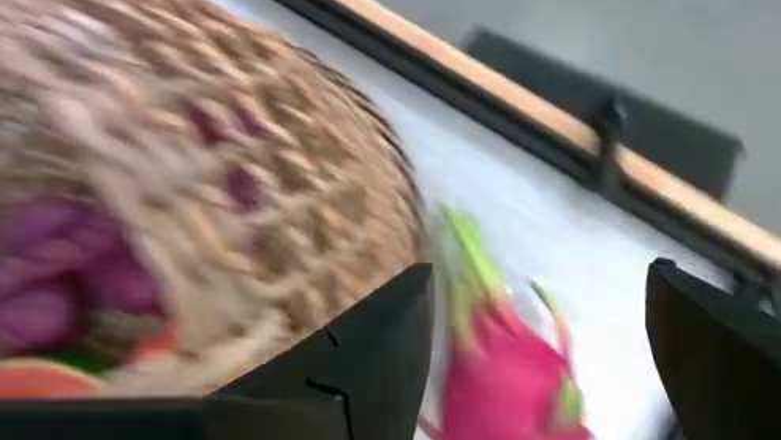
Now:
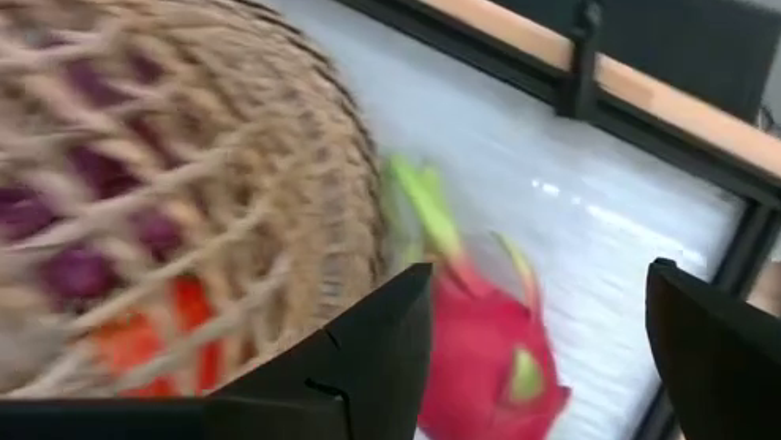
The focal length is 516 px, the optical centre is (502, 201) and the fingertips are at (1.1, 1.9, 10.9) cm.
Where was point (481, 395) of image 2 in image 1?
[522, 425]
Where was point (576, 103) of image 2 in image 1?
[601, 182]
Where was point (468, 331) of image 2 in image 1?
[511, 368]
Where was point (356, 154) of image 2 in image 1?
[403, 205]
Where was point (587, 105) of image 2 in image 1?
[611, 184]
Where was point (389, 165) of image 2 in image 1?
[439, 217]
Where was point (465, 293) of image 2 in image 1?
[508, 334]
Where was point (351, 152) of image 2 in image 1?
[399, 203]
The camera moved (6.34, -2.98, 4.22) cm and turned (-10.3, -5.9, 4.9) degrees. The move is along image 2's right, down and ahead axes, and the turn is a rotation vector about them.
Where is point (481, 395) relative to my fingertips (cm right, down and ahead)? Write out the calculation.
In image 1: (522, 425)
Lens distortion: small
Corrected for the turn = (522, 425) rotated by (10.3, 5.9, -4.9) degrees = (587, 319)
Shift in x = 587 − 481 = 106 px
Pixels from centre = 587 − 502 = 85 px
Depth = (focal length × move right − pixels from centre × move ahead) / shift = (516 × 6.34 − 85 × 4.22) / 106 = (3271.44 − 358.7) / 106 = 2912.74 / 106 = 27.5 cm
Right of the camera = (x − centre x) × depth / focal length = (481 − 502) × 27.5 / 516 = -1.1 cm
Down from the camera = (y − centre y) × depth / focal length = (395 − 201) × 27.5 / 516 = 10.3 cm
From the fingertips = (right, down, depth) − fingertips = (-1.1, 10.3, 27.5) − (1.1, 1.9, 10.9) = (-2.2, 8.4, 16.6) cm
Would the fingertips close on that exact spot? no
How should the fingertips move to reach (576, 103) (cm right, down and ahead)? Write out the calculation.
In image 1: (601, 182)
Lens distortion: small
Corrected for the turn = (601, 182) rotated by (10.3, 5.9, -4.9) degrees = (655, 74)
Shift in x = 655 − 576 = 79 px
Pixels from centre = 655 − 502 = 153 px
Depth = (focal length × move right − pixels from centre × move ahead) / shift = (516 × 6.34 − 153 × 4.22) / 79 = (3271.44 − 645.66) / 79 = 2625.78 / 79 = 33.2 cm
Right of the camera = (x − centre x) × depth / focal length = (576 − 502) × 33.2 / 516 = 4.8 cm
Down from the camera = (y − centre y) × depth / focal length = (103 − 201) × 33.2 / 516 = -6.3 cm
From the fingertips = (right, down, depth) − fingertips = (4.8, -6.3, 33.2) − (1.1, 1.9, 10.9) = (3.7, -8.2, 22.3) cm
Would the fingertips close on that exact spot? no
